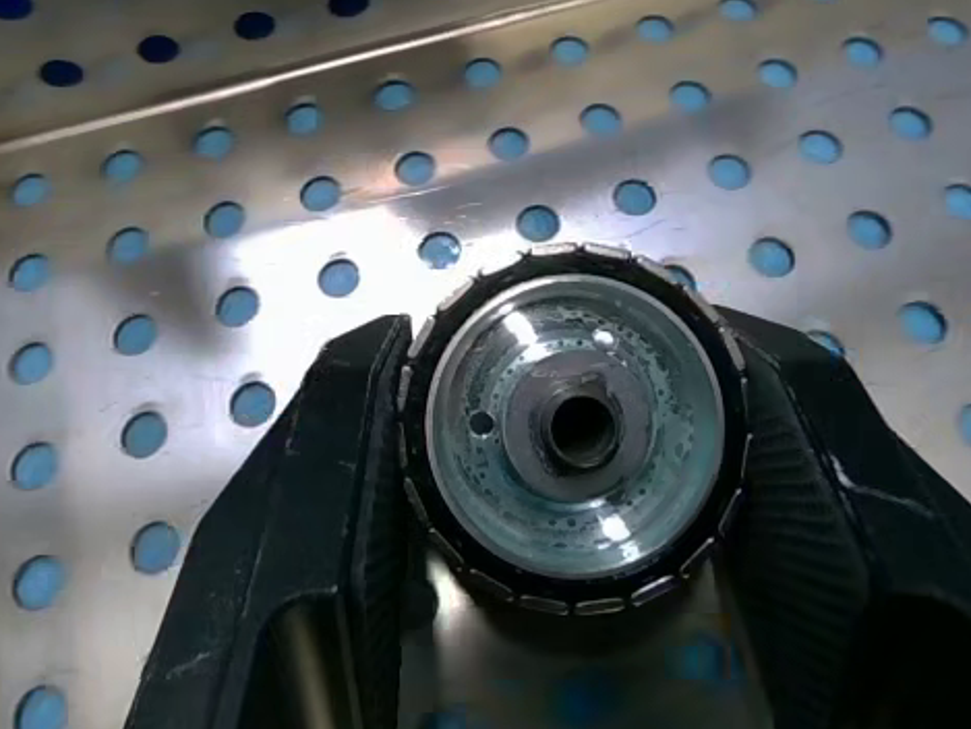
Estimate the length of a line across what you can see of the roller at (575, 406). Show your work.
Actual size ≈ 3.6 cm
Edge pixels: (575, 247), (575, 614)
Size in the image = 614 − 247 = 367 px
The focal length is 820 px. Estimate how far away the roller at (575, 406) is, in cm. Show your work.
Distance = focal length × actual size ÷ size in the image = 820 × 3.6 ÷ 367 = 8.0 cm
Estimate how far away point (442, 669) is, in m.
0.094
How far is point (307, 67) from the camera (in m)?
0.132
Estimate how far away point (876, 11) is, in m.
0.135
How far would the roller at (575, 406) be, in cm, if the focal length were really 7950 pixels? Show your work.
Distance = focal length × actual size ÷ size in the image = 7950 × 3.6 ÷ 367 = 78.0 cm
